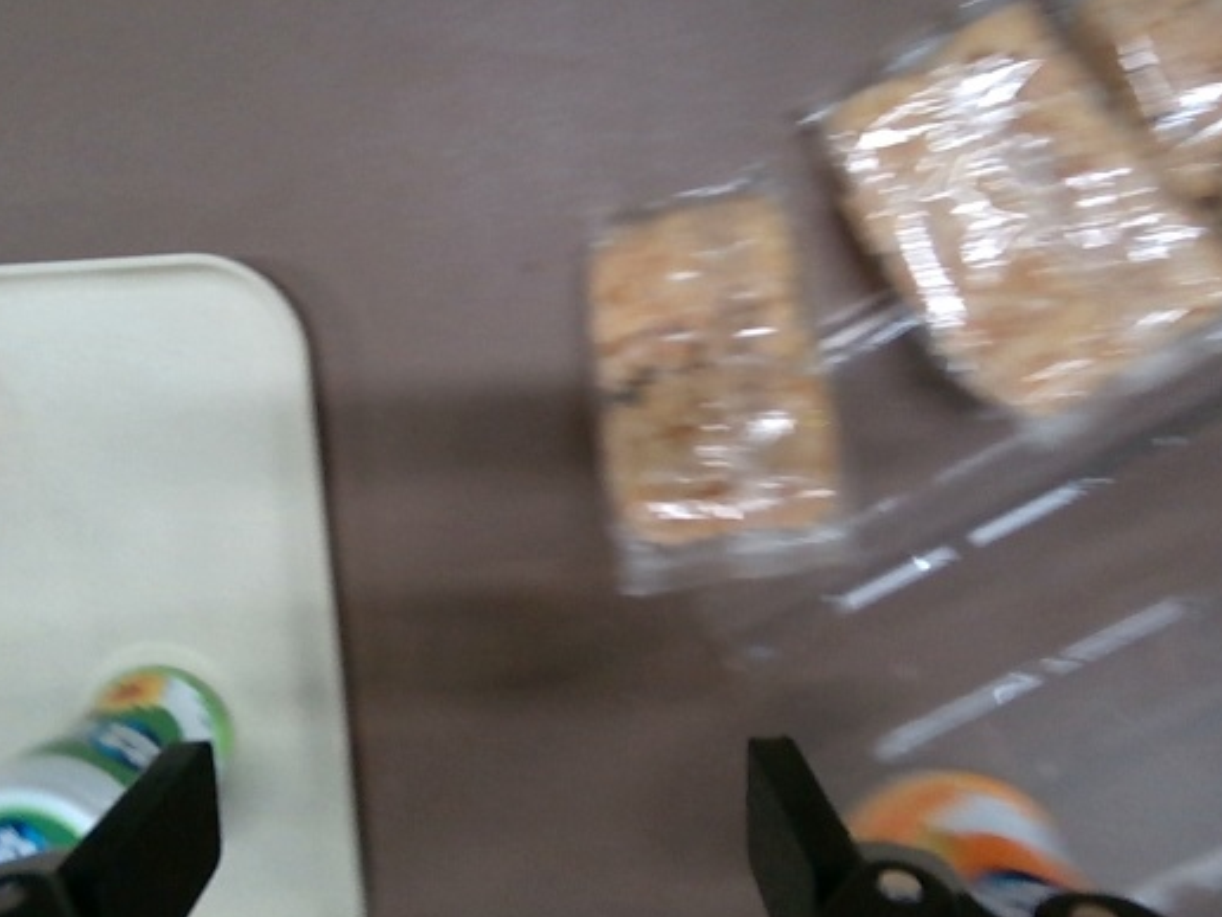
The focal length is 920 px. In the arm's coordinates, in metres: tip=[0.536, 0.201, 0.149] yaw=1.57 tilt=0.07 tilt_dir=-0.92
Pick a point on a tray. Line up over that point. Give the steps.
Tray: pixel (138, 484)
Spot straight below the gripper: (547, 513)
Gap right in the image ≈ -0.141 m
Gap up in the image ≈ 0.011 m
Image right, in the arm's axes = (cos(yaw), sin(yaw)) = (cos(1.57), sin(1.57)) = (0.001, 1.000)
Image up, in the arm's axes = (-sin(yaw), cos(yaw)) = (-1.000, 0.001)
Move = gap right × image right + gap up × image up = -0.141 × (0.001, 1.000) + 0.011 × (-1.000, 0.001) = (-0.011, -0.141) m
Target = tip + move = (0.536, 0.201) + (-0.011, -0.141) = (0.525, 0.060) m
Length of the move = √((-0.011)² + (-0.141)²) = 0.141 m
Lined up already (within 0.02 m)? 0.141 ≥ 0.02, so no
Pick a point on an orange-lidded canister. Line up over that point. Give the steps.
Orange-lidded canister: pixel (965, 839)
Spot straight below the gripper: (547, 513)
Gap right in the image ≈ 0.100 m
Gap up in the image ≈ -0.047 m
Image right, in the arm's axes = (cos(yaw), sin(yaw)) = (cos(1.57), sin(1.57)) = (0.001, 1.000)
Image up, in the arm's axes = (-sin(yaw), cos(yaw)) = (-1.000, 0.001)
Move = gap right × image right + gap up × image up = 0.100 × (0.001, 1.000) + (-0.047) × (-1.000, 0.001) = (0.047, 0.100) m
Target = tip + move = (0.536, 0.201) + (0.047, 0.100) = (0.583, 0.301) m
Length of the move = √(0.047² + 0.100²) = 0.110 m
Lined up already (within 0.02 m)? 0.110 ≥ 0.02, so no
